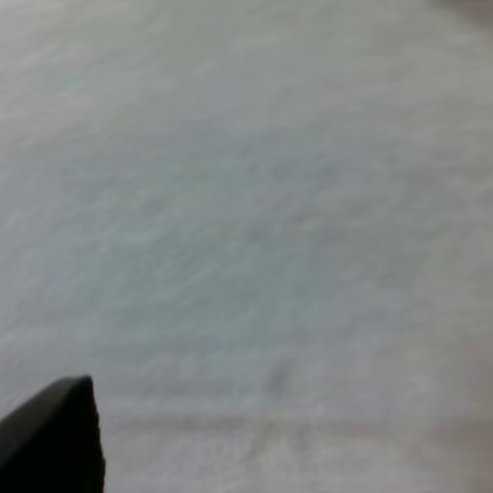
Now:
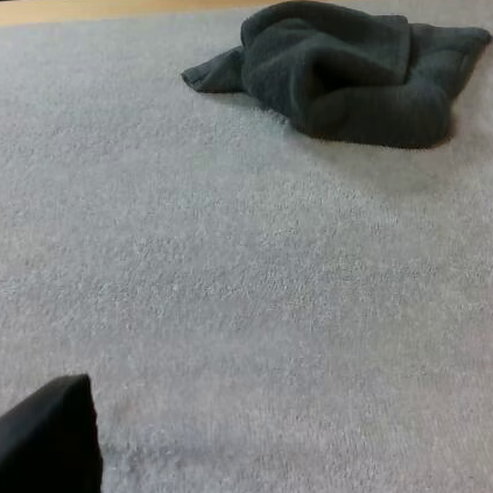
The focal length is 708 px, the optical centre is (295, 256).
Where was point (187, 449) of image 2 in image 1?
[351, 421]
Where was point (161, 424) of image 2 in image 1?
[320, 391]
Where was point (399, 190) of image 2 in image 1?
out of view
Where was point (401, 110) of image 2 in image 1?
out of view
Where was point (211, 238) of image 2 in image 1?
[346, 149]
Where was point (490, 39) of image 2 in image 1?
out of view
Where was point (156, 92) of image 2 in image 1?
out of view
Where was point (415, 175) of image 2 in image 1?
out of view
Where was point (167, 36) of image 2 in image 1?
out of view
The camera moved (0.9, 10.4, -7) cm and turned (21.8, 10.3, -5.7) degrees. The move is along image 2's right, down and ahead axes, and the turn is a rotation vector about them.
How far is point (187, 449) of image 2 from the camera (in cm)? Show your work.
Match in image 1: (351, 421)
Lens distortion: small
Without the rotation = (351, 421) rotated by (-21.8, -10.3, 5.7) degrees = (185, 751)
Disparity in y = 751 − 449 = 302 px
Pixels from centre = 751 − 256 = 495 px
Depth = (focal length × move down − pixels from centre × move ahead) ÷ disparity = (708 × 10.4 − 495 × (-7)) ÷ 302 = (7363.2 − (-3465)) ÷ 302 = 10828.2 ÷ 302 = 35.9 cm
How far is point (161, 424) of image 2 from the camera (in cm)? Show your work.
Match in image 1: (320, 391)
Lens distortion: small
Without the rotation = (320, 391) rotated by (-21.8, -10.3, 5.7) degrees = (153, 708)
Disparity in y = 708 − 424 = 284 px
Pixels from centre = 708 − 256 = 452 px
Depth = (focal length × move down − pixels from centre × move ahead) ÷ disparity = (708 × 10.4 − 452 × (-7)) ÷ 284 = (7363.2 − (-3164)) ÷ 284 = 10527.2 ÷ 284 = 37.1 cm
